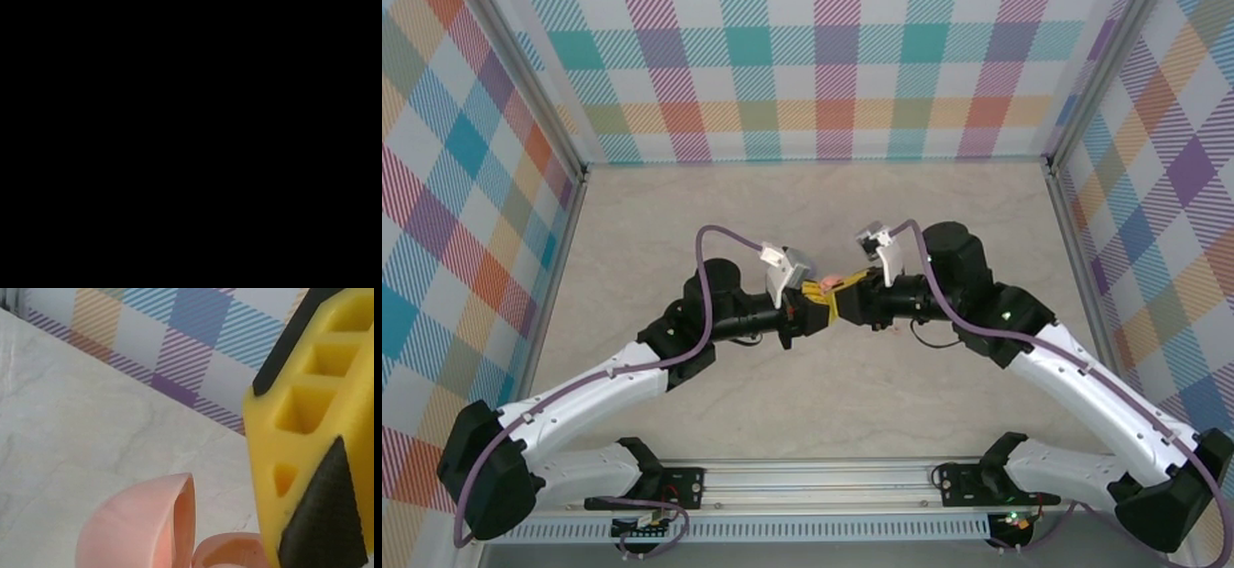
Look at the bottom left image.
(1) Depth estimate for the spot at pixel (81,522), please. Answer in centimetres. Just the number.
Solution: 44.6
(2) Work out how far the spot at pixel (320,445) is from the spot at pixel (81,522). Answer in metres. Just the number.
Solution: 0.410
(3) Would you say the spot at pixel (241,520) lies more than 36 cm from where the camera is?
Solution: Yes
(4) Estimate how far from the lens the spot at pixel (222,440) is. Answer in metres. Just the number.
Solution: 0.641
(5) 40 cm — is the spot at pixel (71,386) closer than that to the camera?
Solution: No
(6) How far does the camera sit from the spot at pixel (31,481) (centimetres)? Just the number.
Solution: 47.3
